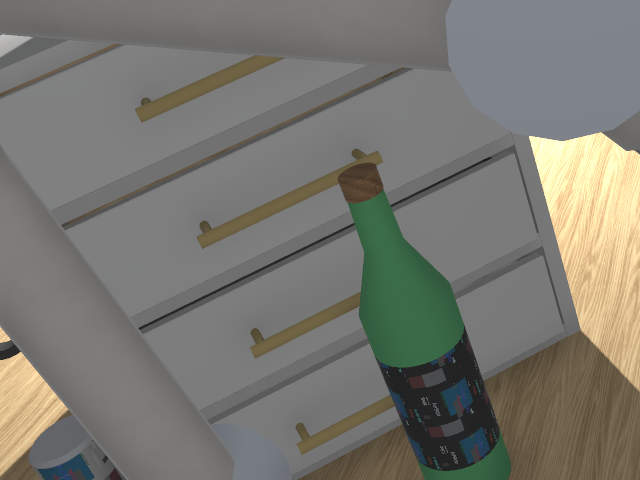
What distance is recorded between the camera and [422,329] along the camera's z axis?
0.627 metres

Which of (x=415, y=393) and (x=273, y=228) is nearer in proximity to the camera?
(x=415, y=393)

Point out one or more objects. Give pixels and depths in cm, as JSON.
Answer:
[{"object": "bottle", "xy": [421, 345], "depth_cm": 63.3}]

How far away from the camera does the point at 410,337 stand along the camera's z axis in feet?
2.064

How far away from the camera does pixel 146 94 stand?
63.3cm

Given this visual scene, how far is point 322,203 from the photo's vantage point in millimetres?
707

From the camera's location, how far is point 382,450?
800 mm

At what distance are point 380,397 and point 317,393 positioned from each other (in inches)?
2.52

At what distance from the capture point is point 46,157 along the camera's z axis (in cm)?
62.7

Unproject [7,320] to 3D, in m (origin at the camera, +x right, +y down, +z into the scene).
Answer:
(-0.205, 0.053, 0.550)

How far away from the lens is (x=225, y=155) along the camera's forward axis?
67.0cm

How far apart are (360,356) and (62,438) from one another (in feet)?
0.987

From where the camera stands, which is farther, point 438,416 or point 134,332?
point 438,416

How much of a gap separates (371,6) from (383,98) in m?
0.328

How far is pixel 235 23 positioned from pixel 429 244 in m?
0.400

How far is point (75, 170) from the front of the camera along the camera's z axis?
0.636 meters

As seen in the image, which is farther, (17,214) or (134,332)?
(134,332)

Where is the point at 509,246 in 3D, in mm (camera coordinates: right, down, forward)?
(176, 6, 778)
